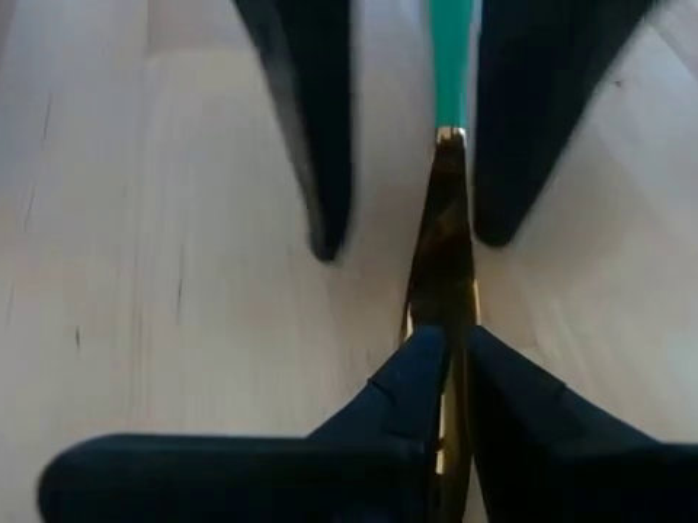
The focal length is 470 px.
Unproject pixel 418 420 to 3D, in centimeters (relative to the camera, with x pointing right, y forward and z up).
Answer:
(1.0, 6.4, -2.2)

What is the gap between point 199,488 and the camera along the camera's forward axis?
0.037m

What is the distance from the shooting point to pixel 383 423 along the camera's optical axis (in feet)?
0.205

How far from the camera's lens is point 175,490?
0.037 meters

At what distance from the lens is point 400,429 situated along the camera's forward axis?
6.1cm

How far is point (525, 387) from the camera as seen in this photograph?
0.071m

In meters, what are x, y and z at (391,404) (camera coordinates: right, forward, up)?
(0.006, 0.068, -0.021)

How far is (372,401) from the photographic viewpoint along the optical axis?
0.069 m

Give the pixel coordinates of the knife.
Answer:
[441,231]

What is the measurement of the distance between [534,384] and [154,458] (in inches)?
2.21

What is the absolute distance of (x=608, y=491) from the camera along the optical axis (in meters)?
0.039

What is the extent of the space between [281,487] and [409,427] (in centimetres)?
2.9

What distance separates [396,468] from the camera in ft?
0.113
